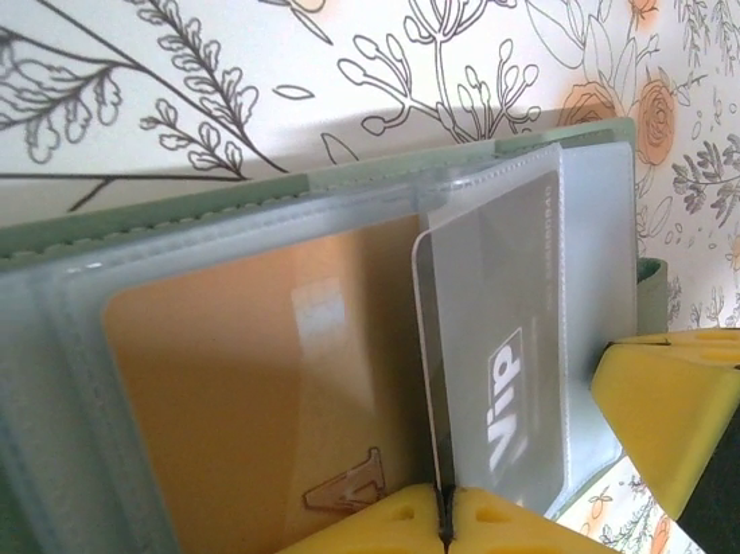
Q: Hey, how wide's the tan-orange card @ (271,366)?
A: 4.3 cm
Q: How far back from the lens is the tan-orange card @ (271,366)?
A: 6.9 cm
